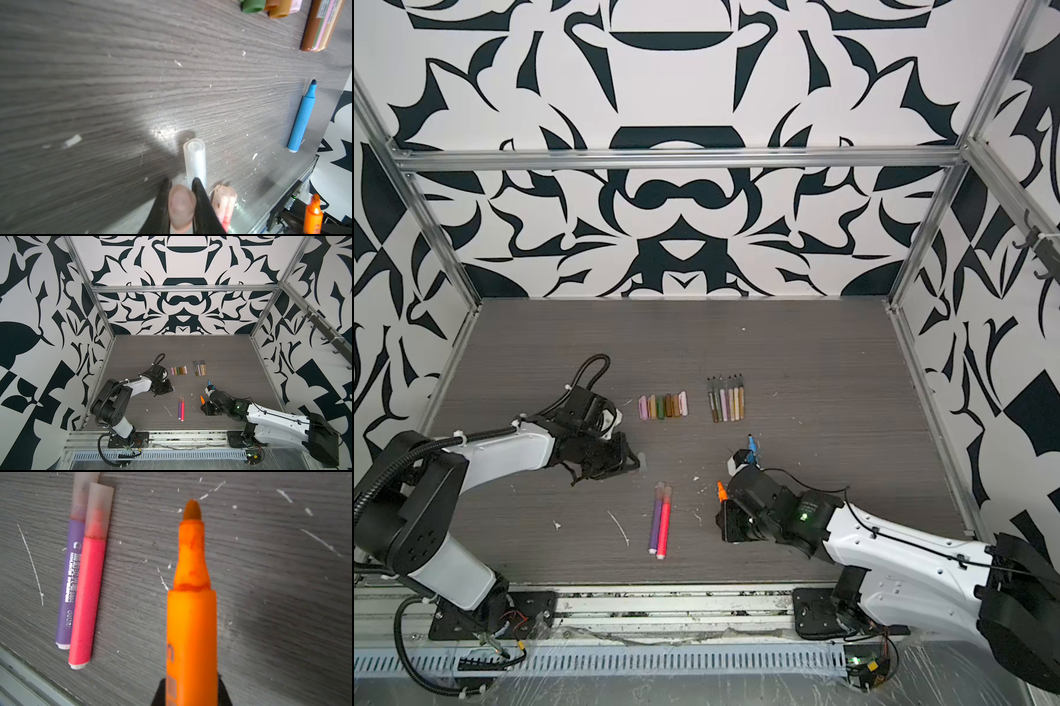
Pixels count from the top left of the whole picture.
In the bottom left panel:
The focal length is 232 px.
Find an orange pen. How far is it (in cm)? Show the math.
Location: (192, 627)
Edges: (166, 631), (217, 631)
Apparent size = 217 - 166 = 51 px
Physical size: about 1.4 cm
Depth = focal length * physical size / apparent size = 232 * 1.4 / 51 = 6.4 cm
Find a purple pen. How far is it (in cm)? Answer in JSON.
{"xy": [69, 577], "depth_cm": 17.1}
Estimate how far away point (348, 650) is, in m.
0.11
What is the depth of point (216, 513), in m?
0.13
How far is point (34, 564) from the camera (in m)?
0.21
